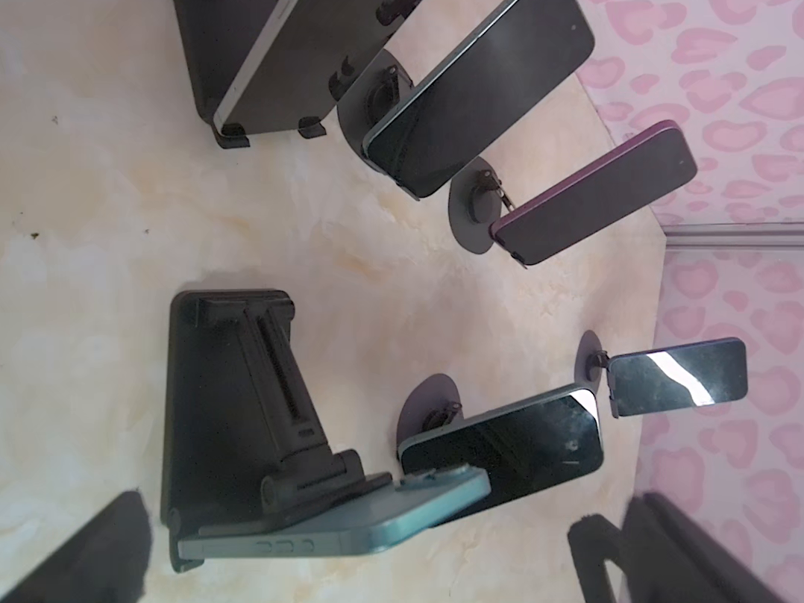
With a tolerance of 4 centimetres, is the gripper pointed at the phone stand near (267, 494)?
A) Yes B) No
B
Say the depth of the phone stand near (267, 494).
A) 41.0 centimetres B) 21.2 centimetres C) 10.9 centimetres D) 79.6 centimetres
B
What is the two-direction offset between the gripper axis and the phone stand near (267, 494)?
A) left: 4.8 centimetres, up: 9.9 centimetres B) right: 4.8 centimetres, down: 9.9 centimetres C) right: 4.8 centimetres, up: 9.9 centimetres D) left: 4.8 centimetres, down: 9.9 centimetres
D
